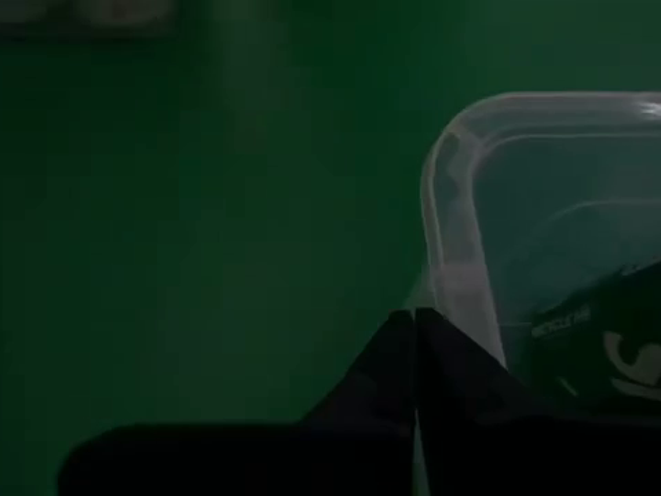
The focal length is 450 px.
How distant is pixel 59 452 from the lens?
0.213m

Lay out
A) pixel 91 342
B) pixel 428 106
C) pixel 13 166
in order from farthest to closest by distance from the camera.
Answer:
pixel 428 106, pixel 13 166, pixel 91 342

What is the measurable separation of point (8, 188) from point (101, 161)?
0.049 meters

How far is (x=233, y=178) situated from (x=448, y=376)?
224 millimetres

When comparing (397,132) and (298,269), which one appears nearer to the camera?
(298,269)

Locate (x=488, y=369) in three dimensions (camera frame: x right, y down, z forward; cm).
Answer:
(2.5, 2.0, 7.1)

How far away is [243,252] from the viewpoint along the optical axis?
25.5cm

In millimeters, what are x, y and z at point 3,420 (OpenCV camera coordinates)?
(-152, 80, 216)

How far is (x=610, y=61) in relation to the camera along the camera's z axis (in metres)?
0.333

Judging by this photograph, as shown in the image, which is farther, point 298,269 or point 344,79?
point 344,79

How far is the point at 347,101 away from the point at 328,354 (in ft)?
0.542

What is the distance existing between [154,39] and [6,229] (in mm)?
151

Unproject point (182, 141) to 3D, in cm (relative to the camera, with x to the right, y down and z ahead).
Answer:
(-8.9, -6.5, 27.8)

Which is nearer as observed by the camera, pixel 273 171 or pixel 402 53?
pixel 273 171

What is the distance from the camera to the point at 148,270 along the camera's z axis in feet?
0.811

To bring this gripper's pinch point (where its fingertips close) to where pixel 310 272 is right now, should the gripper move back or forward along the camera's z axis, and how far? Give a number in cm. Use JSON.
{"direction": "forward", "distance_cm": 14.5}

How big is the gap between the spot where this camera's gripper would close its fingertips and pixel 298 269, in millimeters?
150

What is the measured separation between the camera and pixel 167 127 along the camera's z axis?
28.0 centimetres

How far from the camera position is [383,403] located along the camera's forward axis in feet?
0.203

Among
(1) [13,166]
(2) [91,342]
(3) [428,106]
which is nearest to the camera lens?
(2) [91,342]

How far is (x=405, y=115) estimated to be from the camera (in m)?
0.298

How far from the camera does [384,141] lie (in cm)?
28.9

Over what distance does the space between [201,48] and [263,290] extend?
17.2 centimetres

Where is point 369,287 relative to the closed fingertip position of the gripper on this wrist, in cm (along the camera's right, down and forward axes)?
(0.5, 0.3, 14.5)

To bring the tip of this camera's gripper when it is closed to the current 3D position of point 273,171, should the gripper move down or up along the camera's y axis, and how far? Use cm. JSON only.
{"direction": "up", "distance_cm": 6.5}

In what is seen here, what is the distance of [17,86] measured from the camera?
11.13 inches

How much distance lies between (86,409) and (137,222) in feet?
0.325
